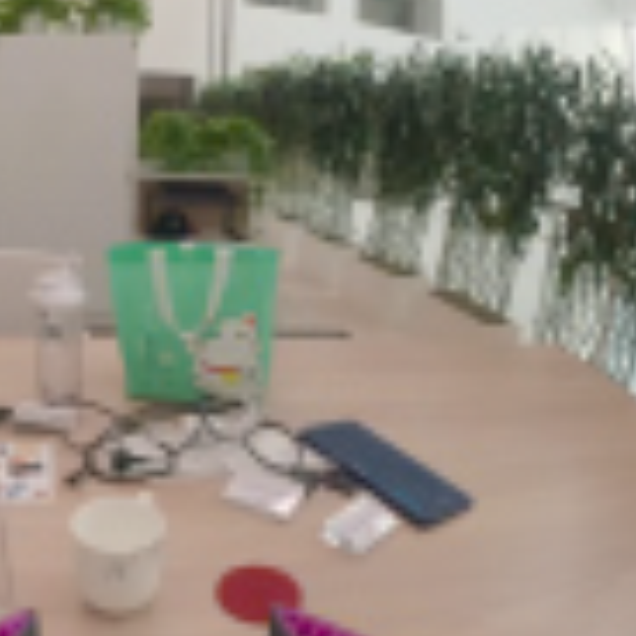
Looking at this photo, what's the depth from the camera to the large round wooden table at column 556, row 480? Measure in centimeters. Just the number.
93
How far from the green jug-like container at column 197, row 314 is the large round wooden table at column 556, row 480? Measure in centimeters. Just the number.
66
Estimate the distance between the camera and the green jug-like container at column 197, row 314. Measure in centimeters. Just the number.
95
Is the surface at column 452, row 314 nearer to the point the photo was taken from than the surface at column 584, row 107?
No.
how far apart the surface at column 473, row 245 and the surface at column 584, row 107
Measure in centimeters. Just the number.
114
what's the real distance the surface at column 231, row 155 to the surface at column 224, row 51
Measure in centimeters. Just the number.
452
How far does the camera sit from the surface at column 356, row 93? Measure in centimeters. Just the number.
424
